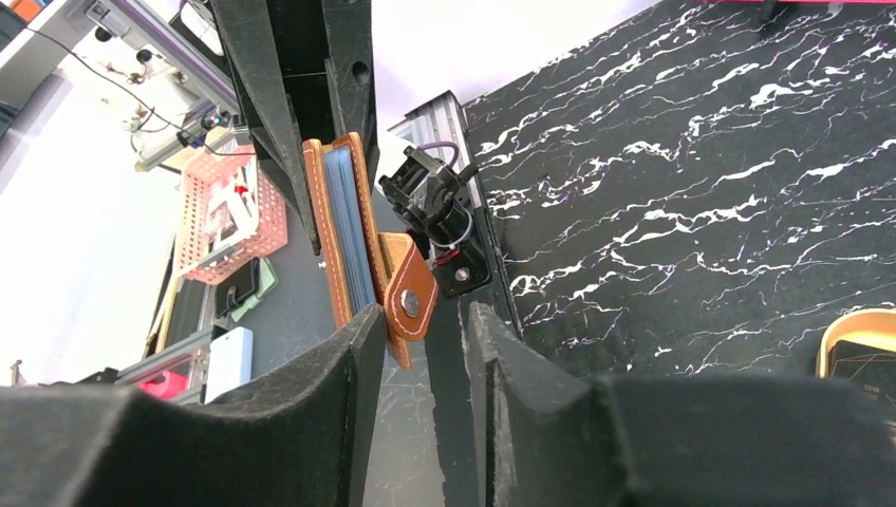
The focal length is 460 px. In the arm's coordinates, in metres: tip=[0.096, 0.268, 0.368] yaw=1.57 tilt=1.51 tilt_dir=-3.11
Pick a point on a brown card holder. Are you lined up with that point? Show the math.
Brown card holder: pixel (399, 269)
Where the gripper would land if lowered vertically: (629, 483)
Error right in the image ≈ -0.012 m
Error up in the image ≈ 0.022 m
Image right, in the arm's axes = (cos(yaw), sin(yaw)) = (cos(1.57), sin(1.57)) = (0.001, 1.000)
Image up, in the arm's axes = (-sin(yaw), cos(yaw)) = (-1.000, 0.001)
Move = error right × image right + error up × image up = -0.012 × (0.001, 1.000) + 0.022 × (-1.000, 0.001) = (-0.022, -0.012) m
Goal = tip + move = (0.096, 0.268) + (-0.022, -0.012) = (0.074, 0.256) m
Length of the move = √((-0.022)² + (-0.012)²) = 0.025 m
Lined up (within 0.02 m)? 0.025 ≥ 0.02, so no
